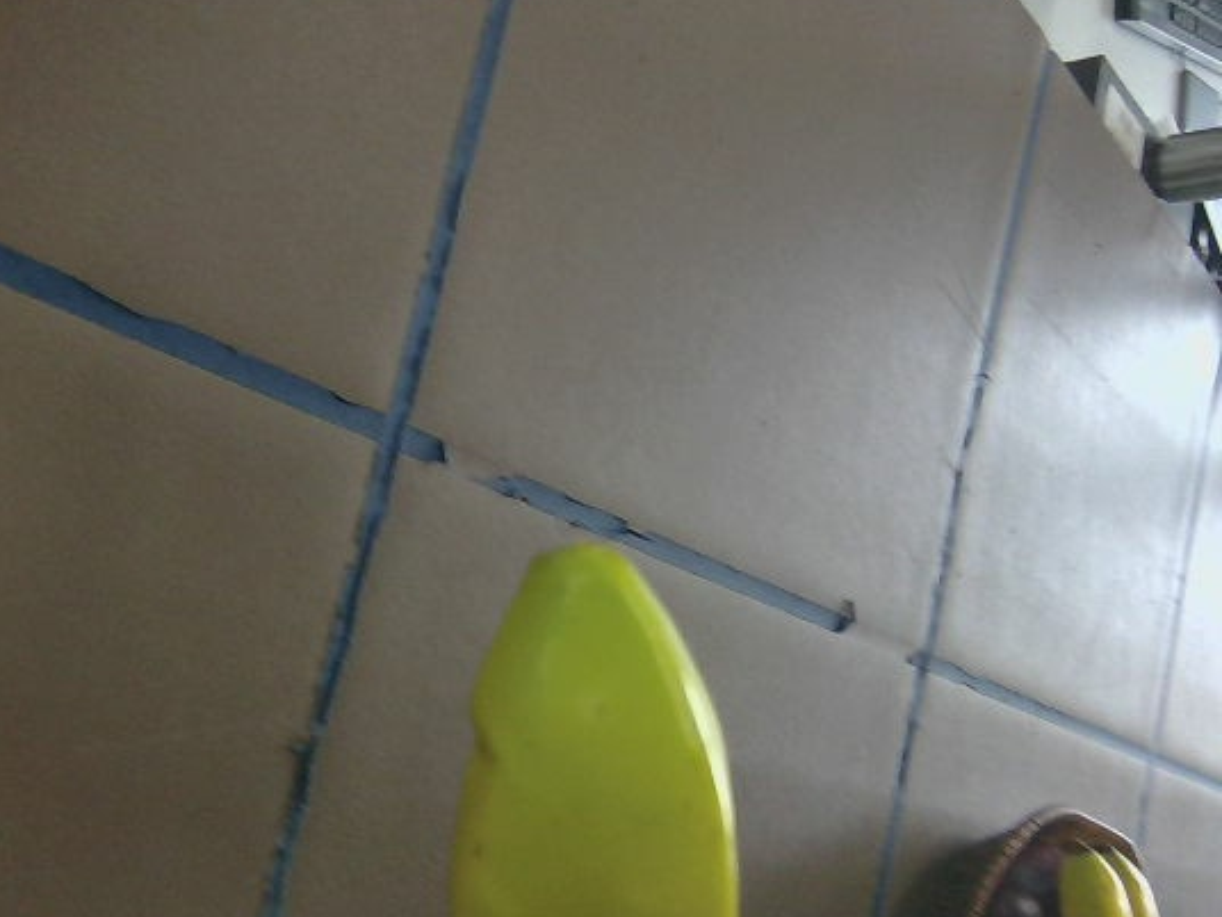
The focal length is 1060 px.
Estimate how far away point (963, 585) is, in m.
0.65
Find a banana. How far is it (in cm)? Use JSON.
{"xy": [596, 822], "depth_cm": 13.9}
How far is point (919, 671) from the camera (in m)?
0.62
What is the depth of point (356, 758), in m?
0.37
